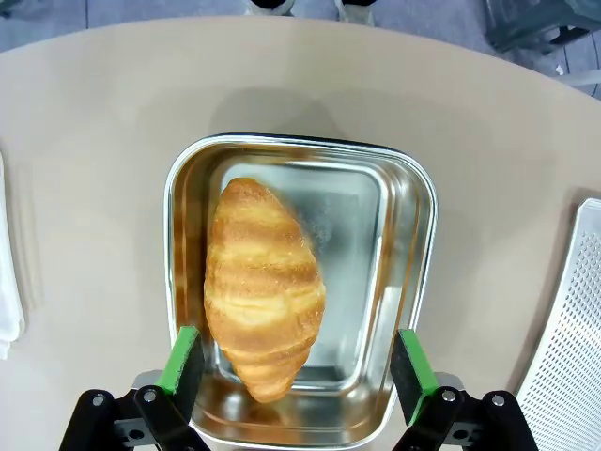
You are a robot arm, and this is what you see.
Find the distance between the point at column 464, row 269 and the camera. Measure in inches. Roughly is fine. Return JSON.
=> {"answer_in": 9}
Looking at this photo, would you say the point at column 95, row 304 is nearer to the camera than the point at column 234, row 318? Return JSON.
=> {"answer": false}
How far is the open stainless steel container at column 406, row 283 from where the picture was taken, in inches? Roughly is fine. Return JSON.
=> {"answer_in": 7}
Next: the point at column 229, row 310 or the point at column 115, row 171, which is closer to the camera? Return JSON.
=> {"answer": "point at column 229, row 310"}
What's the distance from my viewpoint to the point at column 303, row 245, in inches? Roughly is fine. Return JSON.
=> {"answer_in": 7}
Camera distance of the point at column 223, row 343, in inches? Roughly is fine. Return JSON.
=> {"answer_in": 7}
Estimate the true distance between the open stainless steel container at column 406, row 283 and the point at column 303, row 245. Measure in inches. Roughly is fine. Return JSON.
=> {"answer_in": 2}
